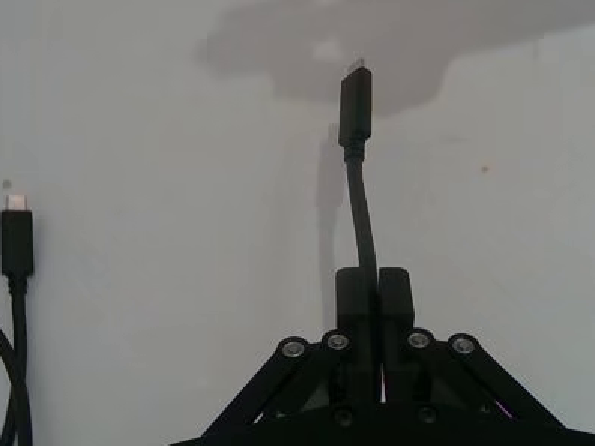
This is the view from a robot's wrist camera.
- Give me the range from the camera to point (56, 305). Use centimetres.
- Roughly 27 cm.
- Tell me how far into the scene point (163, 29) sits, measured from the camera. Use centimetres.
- Somewhere near 32 cm.
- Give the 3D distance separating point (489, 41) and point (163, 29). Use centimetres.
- I get 17 cm.
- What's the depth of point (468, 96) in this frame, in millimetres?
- Depth: 261 mm.
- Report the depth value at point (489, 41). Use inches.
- It's roughly 11 in from the lens.
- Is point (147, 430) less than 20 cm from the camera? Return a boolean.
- false
